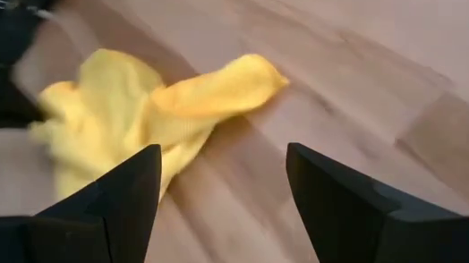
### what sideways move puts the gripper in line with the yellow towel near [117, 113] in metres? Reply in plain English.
About 0.089 m left, I think.

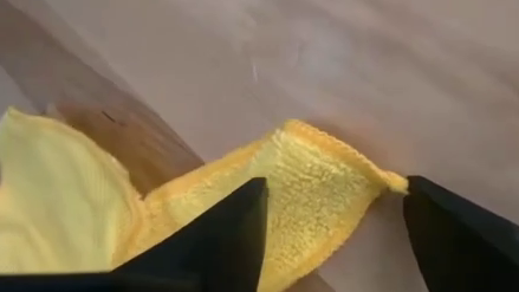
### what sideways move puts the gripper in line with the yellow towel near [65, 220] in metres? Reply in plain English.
About 0.121 m left, I think.

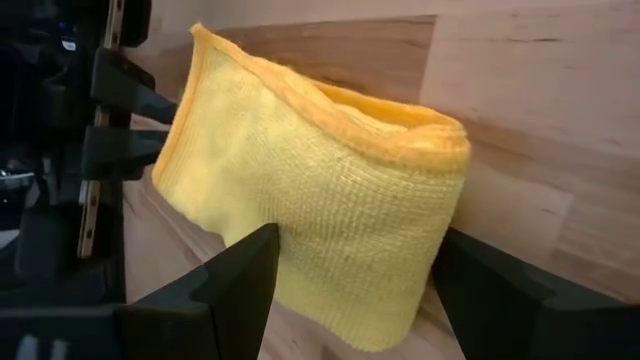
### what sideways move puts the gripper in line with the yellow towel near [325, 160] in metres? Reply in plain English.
About 0.010 m left, I think.

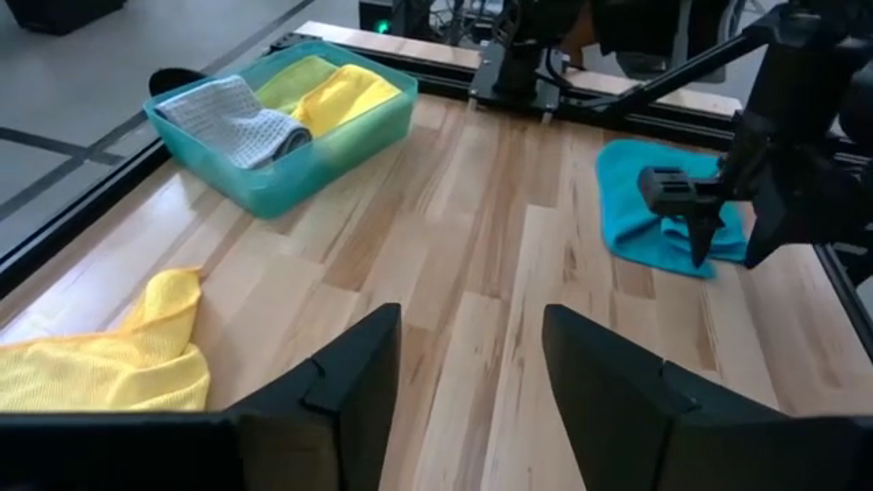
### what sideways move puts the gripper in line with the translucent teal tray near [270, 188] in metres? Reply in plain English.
About 0.175 m left, I think.

